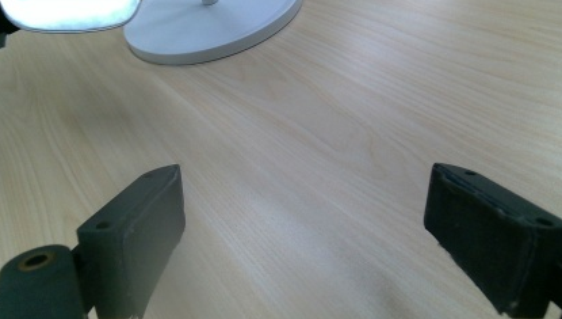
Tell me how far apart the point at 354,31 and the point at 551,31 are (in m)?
0.149

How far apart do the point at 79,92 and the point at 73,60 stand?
75 mm

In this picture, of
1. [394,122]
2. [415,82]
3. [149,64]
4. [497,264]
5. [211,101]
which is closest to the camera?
[497,264]

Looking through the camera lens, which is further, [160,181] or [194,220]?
[194,220]

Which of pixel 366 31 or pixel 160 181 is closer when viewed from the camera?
pixel 160 181

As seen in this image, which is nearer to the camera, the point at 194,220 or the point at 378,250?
the point at 378,250

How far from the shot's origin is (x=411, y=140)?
18.8 cm

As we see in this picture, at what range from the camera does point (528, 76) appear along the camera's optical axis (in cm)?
20.5

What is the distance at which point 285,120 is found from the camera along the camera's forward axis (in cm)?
21.8

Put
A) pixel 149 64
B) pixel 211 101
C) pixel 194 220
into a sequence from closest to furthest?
pixel 194 220 < pixel 211 101 < pixel 149 64

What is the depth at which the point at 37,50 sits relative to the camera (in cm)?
36.4

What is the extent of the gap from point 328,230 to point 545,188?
0.383 ft

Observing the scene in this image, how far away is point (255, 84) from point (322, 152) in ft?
0.308

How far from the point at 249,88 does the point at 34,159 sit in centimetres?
18.6

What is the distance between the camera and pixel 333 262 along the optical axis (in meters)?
0.150

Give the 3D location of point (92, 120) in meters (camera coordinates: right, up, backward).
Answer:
(-0.166, 0.035, -0.257)

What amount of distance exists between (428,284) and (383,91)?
0.446 ft

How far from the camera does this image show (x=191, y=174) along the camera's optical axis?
7.90 inches

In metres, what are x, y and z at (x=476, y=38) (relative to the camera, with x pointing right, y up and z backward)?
(0.158, 0.098, -0.238)

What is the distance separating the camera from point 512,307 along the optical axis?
0.068m

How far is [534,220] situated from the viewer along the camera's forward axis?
0.065 metres

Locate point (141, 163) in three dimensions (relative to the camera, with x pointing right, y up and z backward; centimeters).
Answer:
(-10.2, -0.3, -21.5)

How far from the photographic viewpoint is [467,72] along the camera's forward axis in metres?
0.217
